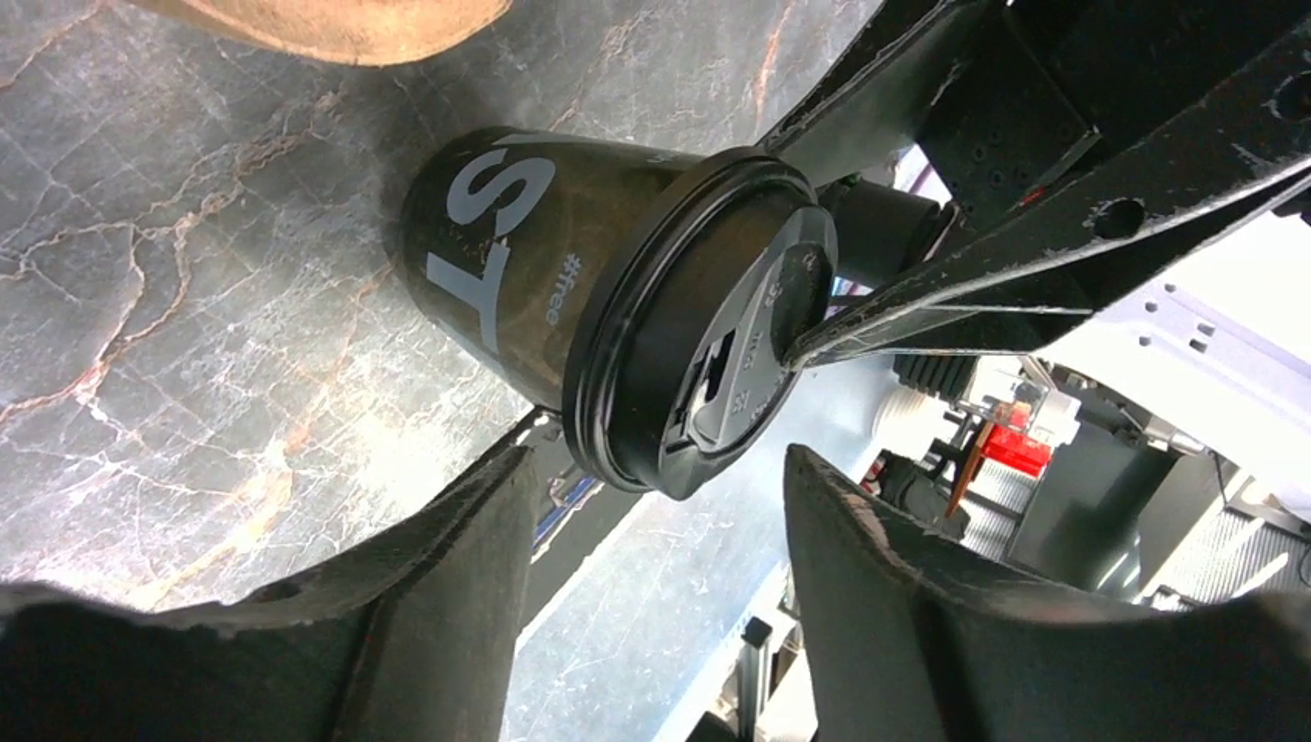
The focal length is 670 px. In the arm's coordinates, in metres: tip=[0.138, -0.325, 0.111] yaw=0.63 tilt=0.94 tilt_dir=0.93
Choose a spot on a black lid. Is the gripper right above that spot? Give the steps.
Black lid: at (681, 379)
Going straight down, the gripper lands at: (657, 456)
Error right in the picture ~ 0.000 m
Error up in the picture ~ 0.025 m
Picture right, in the arm's axes = (cos(yaw), sin(yaw)) = (cos(0.63), sin(0.63)) = (0.808, 0.589)
Picture up, in the arm's axes = (-sin(yaw), cos(yaw)) = (-0.589, 0.808)
Move = error right * picture right + error up * picture up = 0.000 * (0.808, 0.589) + 0.025 * (-0.589, 0.808) = (-0.015, 0.020) m
Target = tip + move = (0.138, -0.325) + (-0.015, 0.020) = (0.123, -0.305) m
Length of the move = sqrt((-0.015)**2 + 0.020**2) = 0.025 m
Lined up (within 0.02 m)? 0.025 >= 0.02, so no
